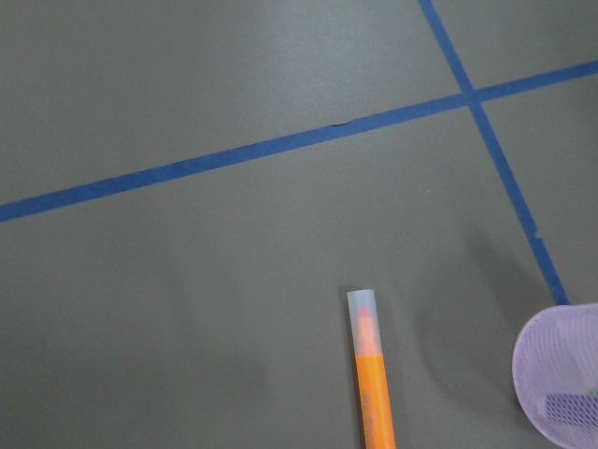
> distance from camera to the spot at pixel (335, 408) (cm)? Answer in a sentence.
In camera coordinates, the spot at pixel (335, 408) has a depth of 23.8cm.
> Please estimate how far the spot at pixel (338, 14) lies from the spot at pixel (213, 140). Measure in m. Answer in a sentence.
The distance separating the spot at pixel (338, 14) and the spot at pixel (213, 140) is roughly 0.130m.
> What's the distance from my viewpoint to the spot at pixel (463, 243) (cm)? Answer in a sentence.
The distance from the camera to the spot at pixel (463, 243) is 27.2cm.
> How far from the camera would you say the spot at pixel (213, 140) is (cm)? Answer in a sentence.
The spot at pixel (213, 140) sits 26.9cm from the camera.
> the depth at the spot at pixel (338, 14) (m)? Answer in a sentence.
The spot at pixel (338, 14) sits 0.303m from the camera.
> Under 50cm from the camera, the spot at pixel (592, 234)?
Yes.
